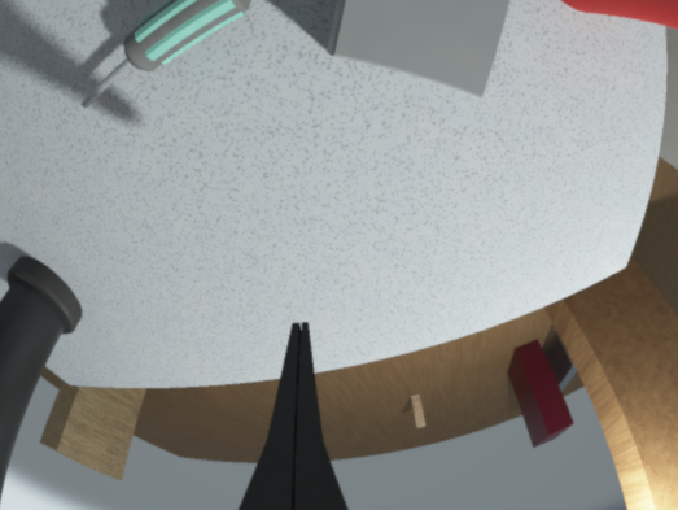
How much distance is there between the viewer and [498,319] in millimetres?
242

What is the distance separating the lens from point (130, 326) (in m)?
0.225

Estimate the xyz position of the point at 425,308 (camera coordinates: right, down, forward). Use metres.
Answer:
(0.065, 0.040, 0.220)

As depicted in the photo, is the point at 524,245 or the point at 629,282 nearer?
the point at 524,245

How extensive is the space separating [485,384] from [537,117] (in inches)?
105.86

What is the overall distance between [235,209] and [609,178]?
255 millimetres

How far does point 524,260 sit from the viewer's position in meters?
0.196

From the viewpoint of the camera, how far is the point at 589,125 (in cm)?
12.8

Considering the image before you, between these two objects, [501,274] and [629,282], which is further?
[629,282]

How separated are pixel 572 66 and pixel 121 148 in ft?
0.819

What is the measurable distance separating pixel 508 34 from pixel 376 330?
0.708 feet

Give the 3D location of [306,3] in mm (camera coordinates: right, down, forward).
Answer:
(-12, -103, 93)

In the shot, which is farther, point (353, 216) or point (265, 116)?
point (353, 216)

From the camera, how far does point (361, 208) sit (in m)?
0.161

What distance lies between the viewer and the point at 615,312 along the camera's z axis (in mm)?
794

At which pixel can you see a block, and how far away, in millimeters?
[423,4], 61 millimeters

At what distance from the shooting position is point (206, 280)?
19.0cm

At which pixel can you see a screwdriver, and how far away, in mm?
(180,24), 77 mm

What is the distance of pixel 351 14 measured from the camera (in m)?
0.063
